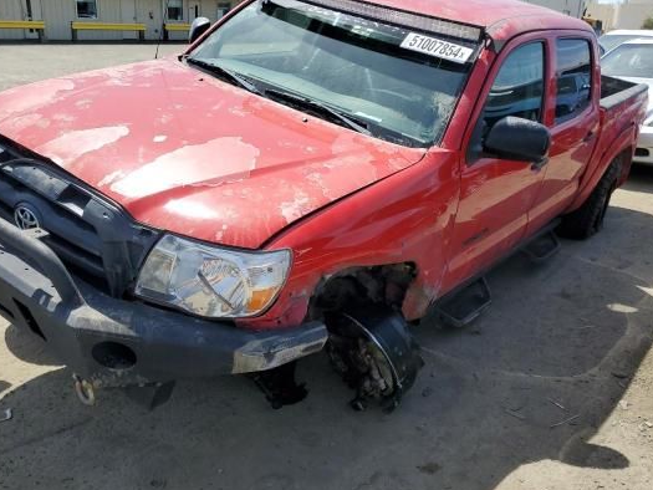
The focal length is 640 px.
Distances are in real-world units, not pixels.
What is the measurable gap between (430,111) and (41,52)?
22.5m

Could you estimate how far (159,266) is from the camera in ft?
7.16

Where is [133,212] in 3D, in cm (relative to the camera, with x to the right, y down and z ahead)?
(-67, -11, 219)

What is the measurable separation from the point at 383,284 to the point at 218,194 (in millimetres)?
1085

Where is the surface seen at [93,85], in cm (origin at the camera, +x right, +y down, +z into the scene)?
(-122, -84, 328)

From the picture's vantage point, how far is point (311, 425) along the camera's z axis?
3.04m

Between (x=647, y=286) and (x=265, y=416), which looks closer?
(x=265, y=416)

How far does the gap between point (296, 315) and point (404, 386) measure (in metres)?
0.85

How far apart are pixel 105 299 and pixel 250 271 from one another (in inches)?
21.5

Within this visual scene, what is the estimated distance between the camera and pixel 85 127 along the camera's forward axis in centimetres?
266

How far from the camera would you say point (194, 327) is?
7.08 feet

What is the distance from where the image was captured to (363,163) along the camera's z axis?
2.64m

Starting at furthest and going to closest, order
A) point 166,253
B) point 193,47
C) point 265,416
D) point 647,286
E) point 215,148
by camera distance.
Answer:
point 647,286 > point 193,47 > point 265,416 > point 215,148 > point 166,253

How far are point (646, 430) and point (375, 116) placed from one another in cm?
208

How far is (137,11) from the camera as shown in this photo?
3331cm

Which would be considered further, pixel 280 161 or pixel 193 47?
pixel 193 47

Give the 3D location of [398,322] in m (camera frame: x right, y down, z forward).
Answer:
(0.32, 0.35, 2.86)

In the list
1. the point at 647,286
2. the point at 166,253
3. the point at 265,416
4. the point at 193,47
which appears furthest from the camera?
the point at 647,286

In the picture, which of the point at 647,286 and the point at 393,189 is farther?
the point at 647,286

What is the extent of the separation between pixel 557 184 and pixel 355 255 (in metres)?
2.44

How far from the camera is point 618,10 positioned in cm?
6826

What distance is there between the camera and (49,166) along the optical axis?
8.10ft

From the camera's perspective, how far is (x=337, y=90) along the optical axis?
10.6 ft
